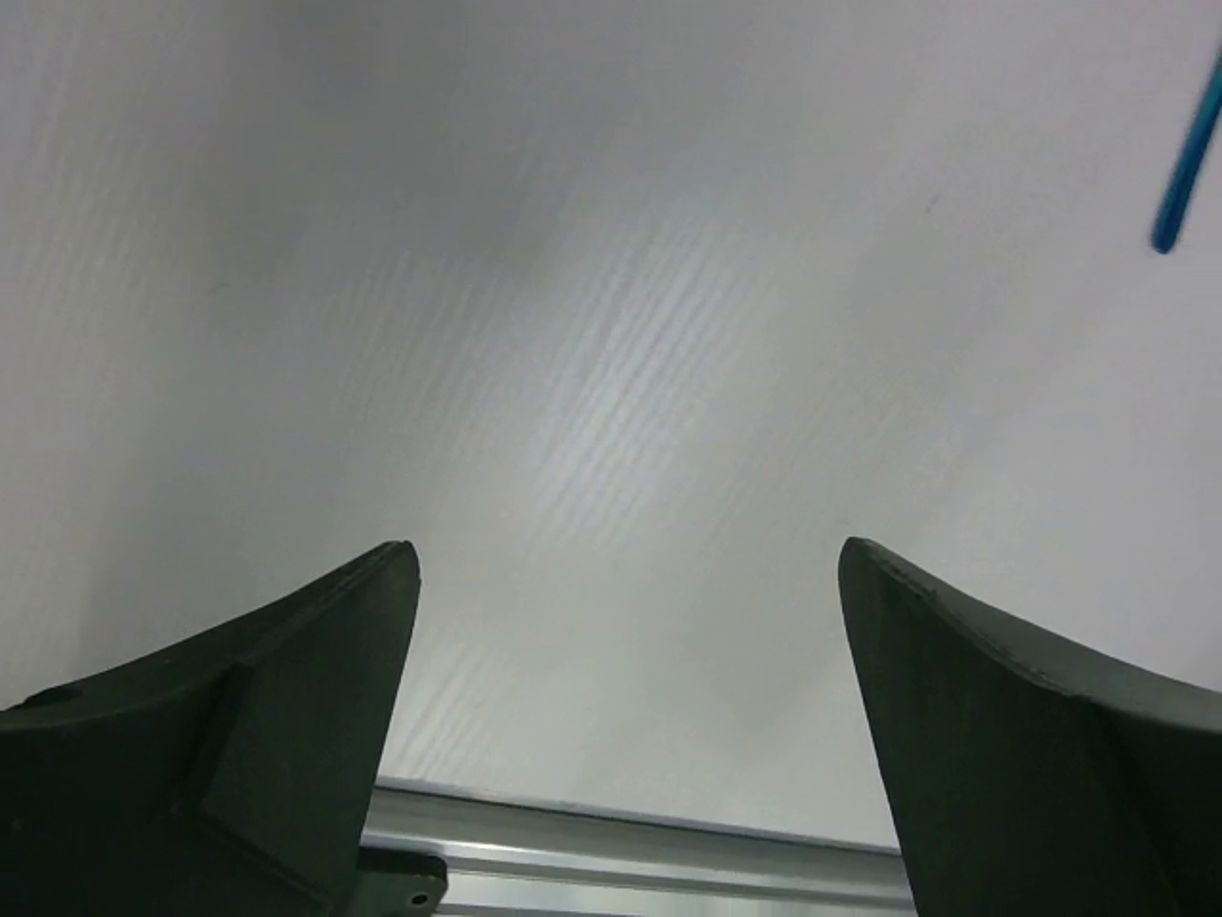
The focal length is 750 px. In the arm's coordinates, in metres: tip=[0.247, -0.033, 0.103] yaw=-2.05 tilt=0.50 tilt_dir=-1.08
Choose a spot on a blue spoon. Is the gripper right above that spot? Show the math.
Blue spoon: at (1177, 199)
Spot straight below the gripper: (538, 393)
Gap right in the image ≈ 0.225 m
Gap up in the image ≈ 0.048 m
Image right, in the arm's axes = (cos(yaw), sin(yaw)) = (cos(-2.05), sin(-2.05)) = (-0.461, -0.887)
Image up, in the arm's axes = (-sin(yaw), cos(yaw)) = (0.887, -0.461)
Move = gap right × image right + gap up × image up = 0.225 × (-0.461, -0.887) + 0.048 × (0.887, -0.461) = (-0.061, -0.222) m
New position = tip + move = (0.247, -0.033) + (-0.061, -0.222) = (0.186, -0.255) m
Length of the move = √((-0.061)² + (-0.222)²) = 0.230 m
Lined up (within 0.02 m)? 0.230 ≥ 0.02, so no
